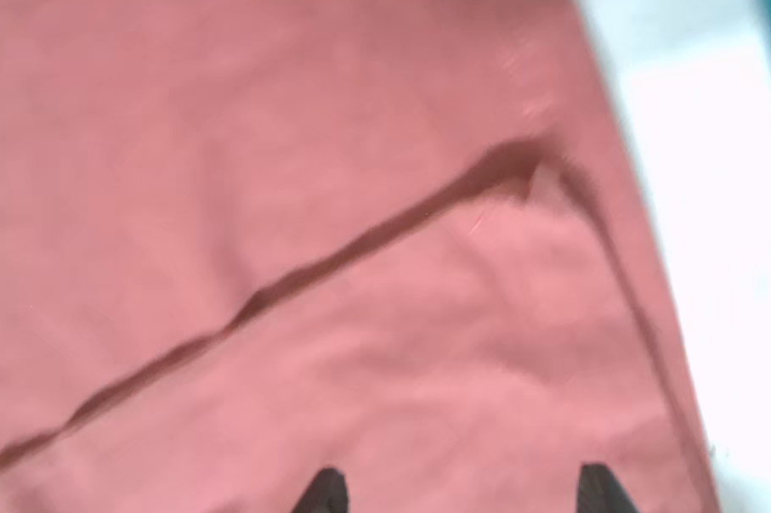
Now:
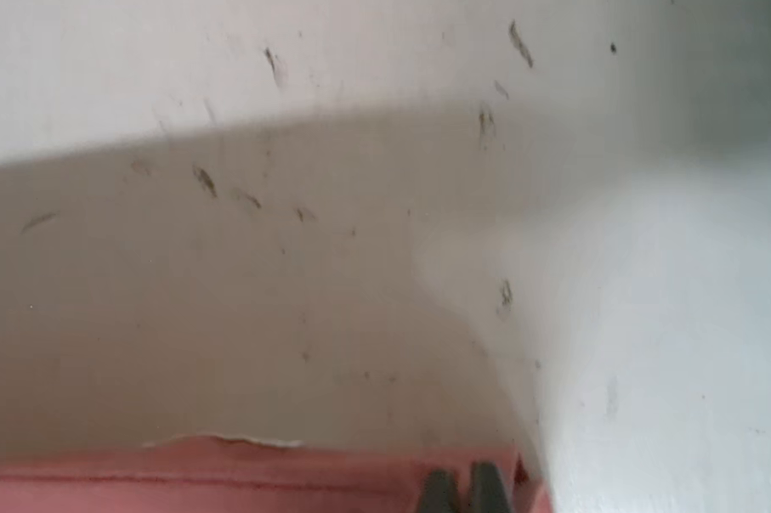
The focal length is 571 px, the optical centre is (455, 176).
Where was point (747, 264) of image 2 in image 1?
out of view
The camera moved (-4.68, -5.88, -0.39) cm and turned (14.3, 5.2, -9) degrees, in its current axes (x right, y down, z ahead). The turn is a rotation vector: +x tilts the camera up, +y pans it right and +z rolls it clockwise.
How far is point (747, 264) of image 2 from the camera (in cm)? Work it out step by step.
In image 1: out of view, so can't triangulate
Estimated depth ≈ 15.8 cm
